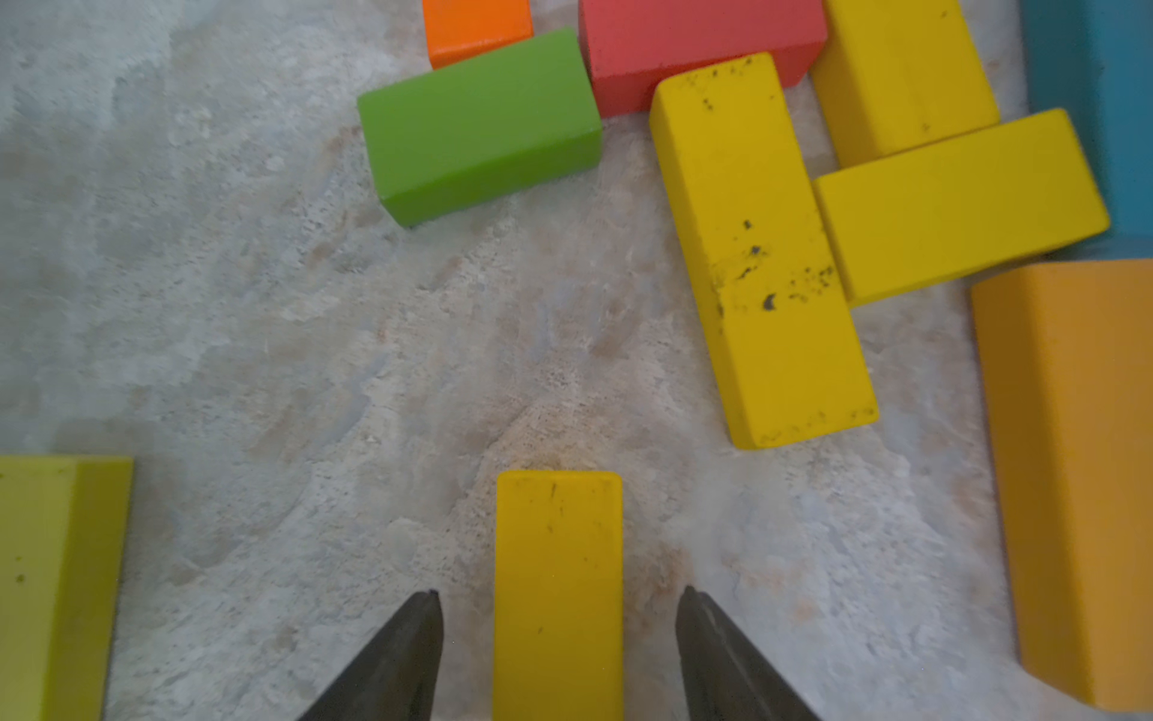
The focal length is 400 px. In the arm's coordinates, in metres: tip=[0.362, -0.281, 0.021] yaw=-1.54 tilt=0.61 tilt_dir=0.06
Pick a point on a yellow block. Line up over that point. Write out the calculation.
Yellow block: pixel (559, 530)
Where the gripper would land: (560, 605)
Error right in the picture ≈ 0.000 m
Error up in the picture ≈ 0.017 m
Picture right, in the arm's axes = (cos(yaw), sin(yaw)) = (cos(-1.54), sin(-1.54)) = (0.031, -1.000)
Picture up, in the arm's axes = (-sin(yaw), cos(yaw)) = (1.000, 0.031)
Move = error right × picture right + error up × picture up = 0.000 × (0.031, -1.000) + 0.017 × (1.000, 0.031) = (0.017, 0.001) m
New position = tip + move = (0.362, -0.281) + (0.017, 0.001) = (0.379, -0.280) m
Length of the move = √(0.017² + 0.001²) = 0.017 m
Lined up to begin with (within 0.02 m)? 0.017 < 0.02, so yes
